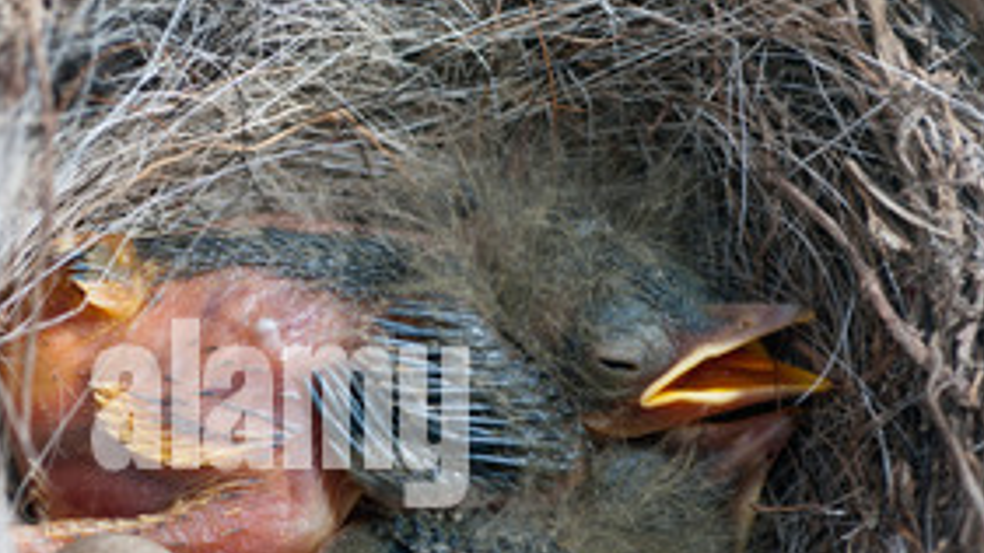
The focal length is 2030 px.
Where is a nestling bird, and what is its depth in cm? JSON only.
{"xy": [316, 330], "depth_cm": 14.4}
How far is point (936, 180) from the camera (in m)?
0.14
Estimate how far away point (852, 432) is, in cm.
14.3
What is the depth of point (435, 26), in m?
0.16
